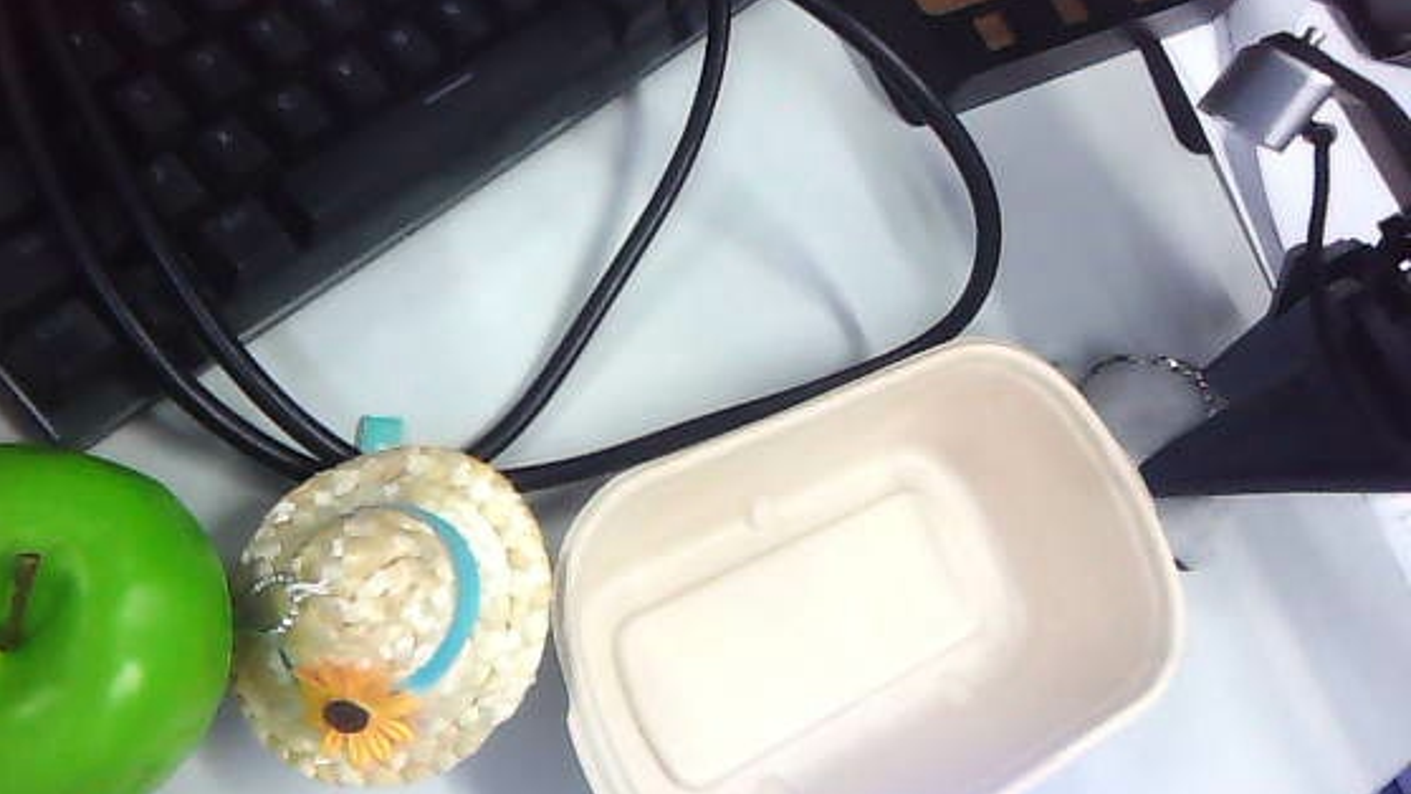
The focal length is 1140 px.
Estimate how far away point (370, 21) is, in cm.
31.1
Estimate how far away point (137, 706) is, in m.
0.211
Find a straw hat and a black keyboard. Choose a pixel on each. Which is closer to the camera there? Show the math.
Straw hat: at (395, 572), depth ≈ 23.5 cm
Black keyboard: at (340, 3), depth ≈ 30.7 cm
Compare the depths: 23.5 < 30.7
Answer: straw hat
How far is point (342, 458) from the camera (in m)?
0.280
